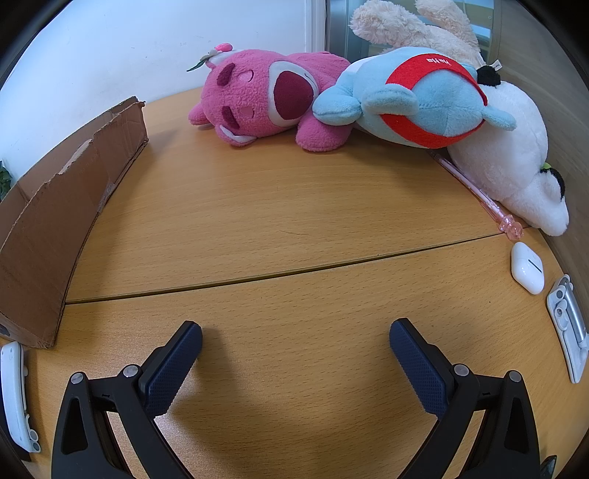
nearer the camera, the spot at pixel column 339, row 296 or the spot at pixel column 384, row 132: The spot at pixel column 339, row 296
the spot at pixel column 288, row 213 z distance from camera: 163 mm
closer: the spot at pixel column 213, row 335 or the spot at pixel column 404, row 206: The spot at pixel column 213, row 335
farther from lens, the spot at pixel column 445, row 143 or the spot at pixel column 342, row 344: The spot at pixel column 445, row 143
